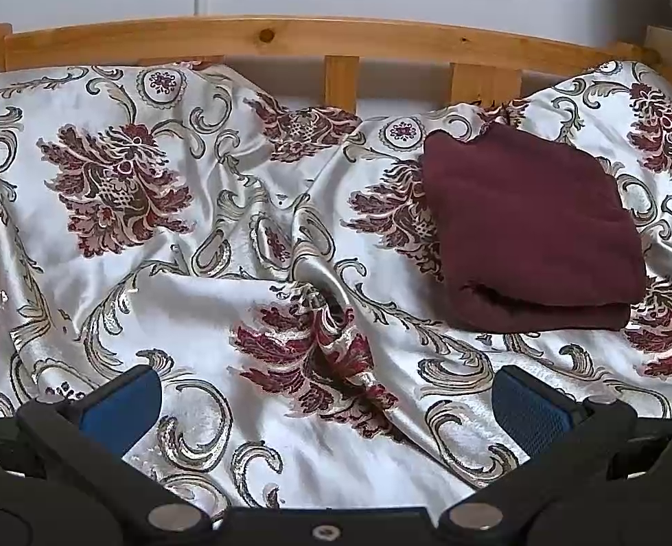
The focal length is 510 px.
is the dark maroon garment at (x=530, y=229) more distant from the lens than the wooden bed rail at (x=294, y=37)
Reply YES or NO.
NO

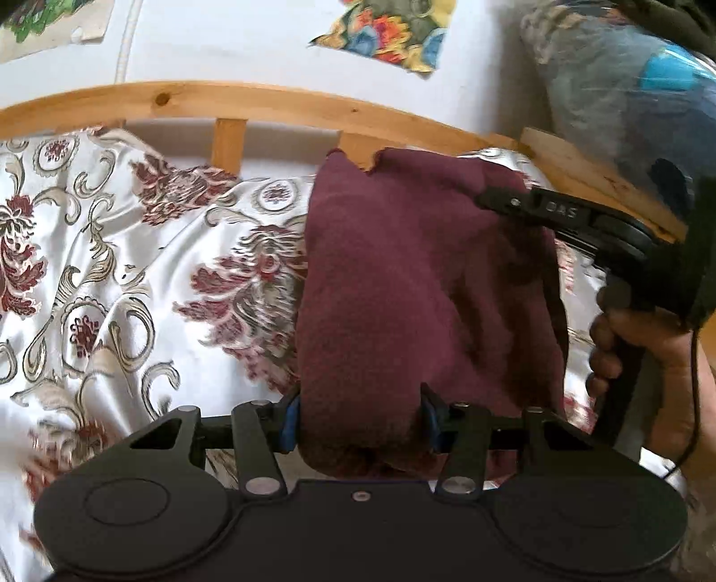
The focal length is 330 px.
is the floral bedspread at (x=112, y=268) more distant from the lens than the point at (x=527, y=162)
Reply YES or NO.
NO

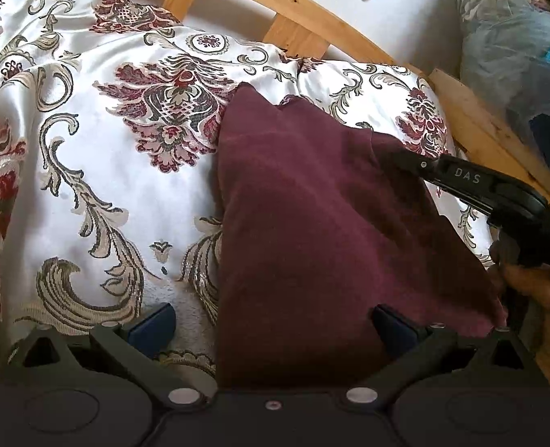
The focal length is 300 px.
is the point at (x=20, y=300) more distant from the lens than the small maroon garment at (x=311, y=216)
Reply YES or NO.
NO

